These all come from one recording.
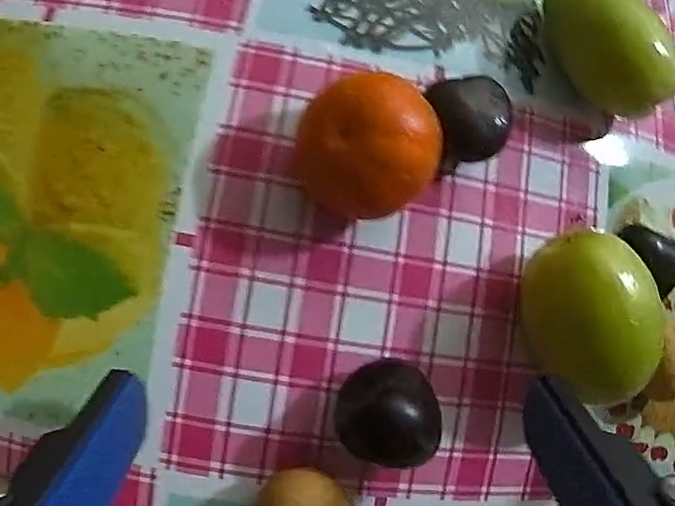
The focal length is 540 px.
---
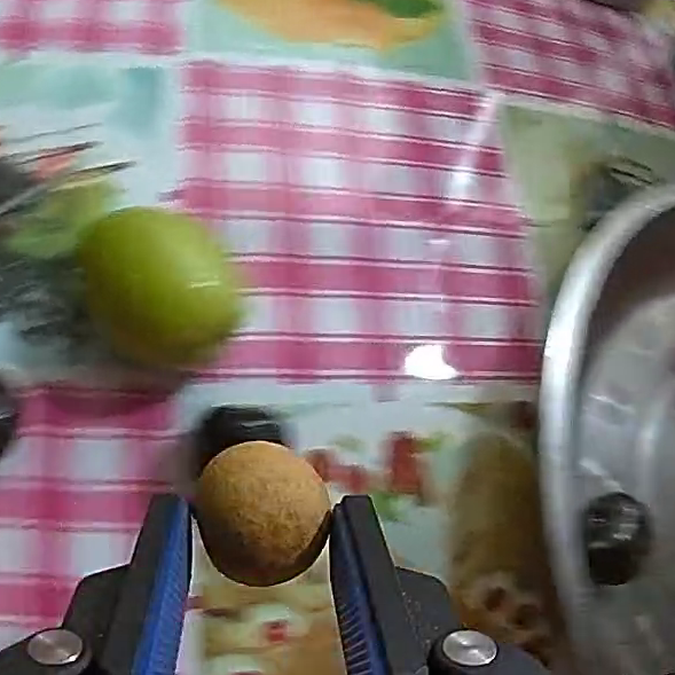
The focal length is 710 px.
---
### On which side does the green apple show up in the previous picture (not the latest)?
right

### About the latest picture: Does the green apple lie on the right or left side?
left

